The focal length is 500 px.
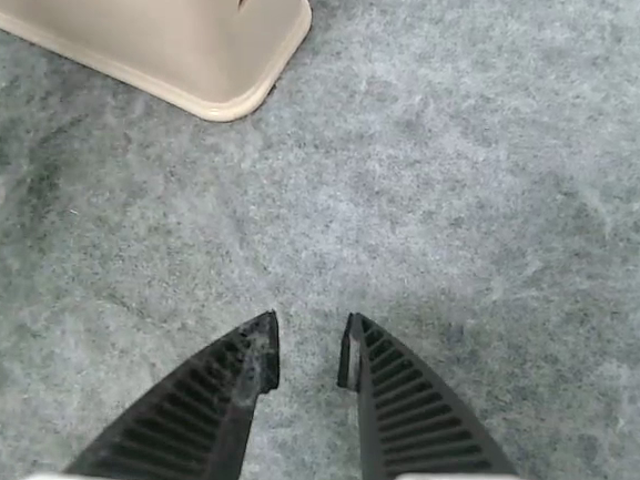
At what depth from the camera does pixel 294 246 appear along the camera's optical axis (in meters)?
0.176

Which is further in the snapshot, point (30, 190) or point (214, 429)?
point (30, 190)

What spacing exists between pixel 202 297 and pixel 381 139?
8.9 cm

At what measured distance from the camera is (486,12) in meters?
0.215

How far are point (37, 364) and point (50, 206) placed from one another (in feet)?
0.185

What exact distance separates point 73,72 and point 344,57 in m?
0.110

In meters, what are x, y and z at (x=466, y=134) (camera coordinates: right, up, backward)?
(0.056, 0.040, -0.193)

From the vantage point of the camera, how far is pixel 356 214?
0.181 metres

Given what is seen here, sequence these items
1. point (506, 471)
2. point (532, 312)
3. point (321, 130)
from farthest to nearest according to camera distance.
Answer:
point (321, 130) > point (532, 312) > point (506, 471)

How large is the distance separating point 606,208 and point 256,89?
0.136 meters

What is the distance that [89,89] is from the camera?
0.201 metres

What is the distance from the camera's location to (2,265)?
17.3 centimetres

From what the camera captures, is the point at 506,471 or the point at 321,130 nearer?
the point at 506,471

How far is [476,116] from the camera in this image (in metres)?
0.196

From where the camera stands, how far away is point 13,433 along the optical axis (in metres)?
0.152

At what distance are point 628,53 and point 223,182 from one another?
172 millimetres

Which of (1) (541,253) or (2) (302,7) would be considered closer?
(1) (541,253)

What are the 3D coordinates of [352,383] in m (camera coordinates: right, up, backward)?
(0.007, -0.032, -0.110)

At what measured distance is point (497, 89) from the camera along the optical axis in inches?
7.89

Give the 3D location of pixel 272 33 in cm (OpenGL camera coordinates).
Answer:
(-1.8, 7.8, -19.0)

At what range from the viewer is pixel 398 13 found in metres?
0.216

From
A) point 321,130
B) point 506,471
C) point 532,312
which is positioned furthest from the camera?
point 321,130

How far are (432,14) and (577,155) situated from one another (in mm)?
85
